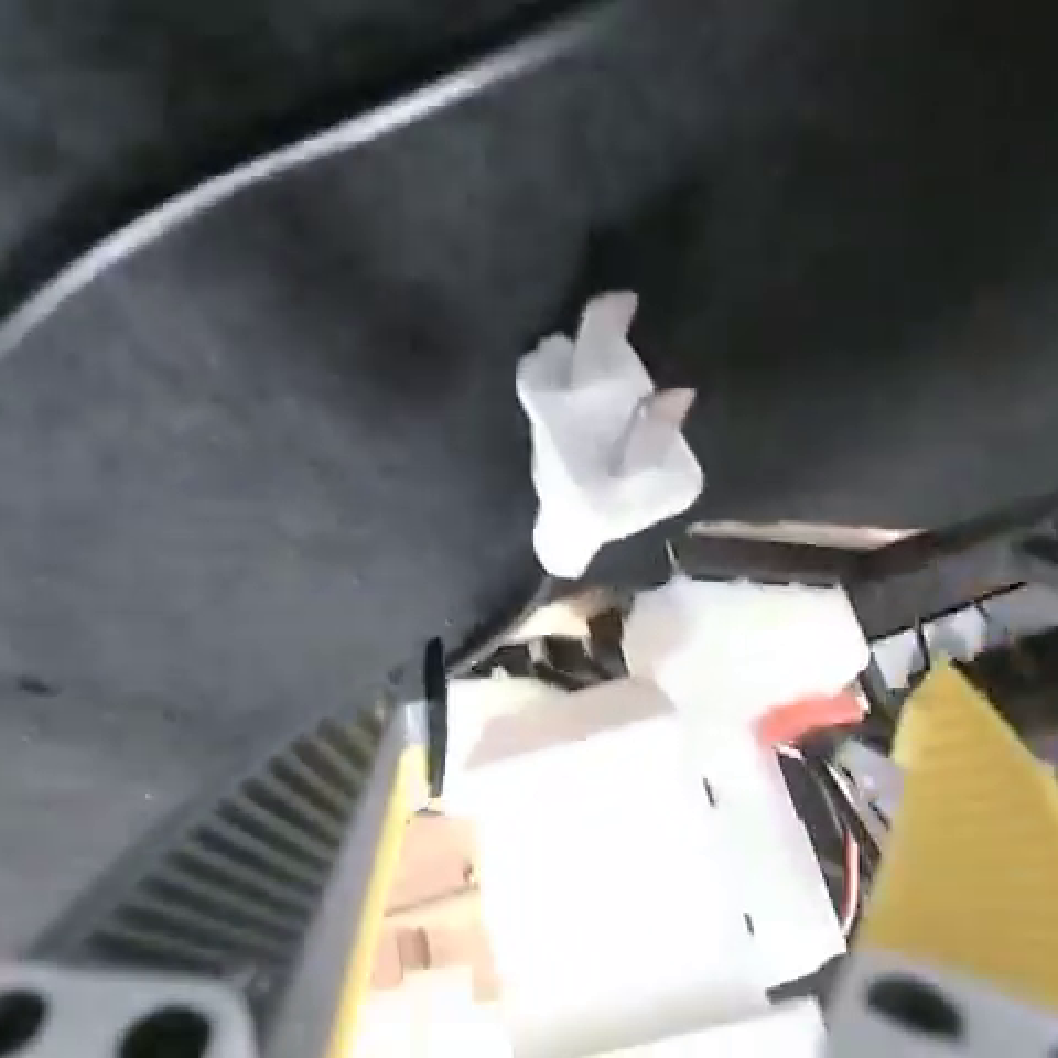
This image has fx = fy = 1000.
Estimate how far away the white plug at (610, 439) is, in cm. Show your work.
True size ≈ 2.8 cm
Endpoints: (595, 297), (621, 536)
Size in the image = sqrt((621 - 595)^2 + (536 - 297)^2) = 240 px
Depth = focal length * true size / size in the image = 1000 * 2.8 / 240 = 11.7 cm
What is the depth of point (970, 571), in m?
0.218
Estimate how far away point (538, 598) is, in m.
0.180
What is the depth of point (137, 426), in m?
0.117
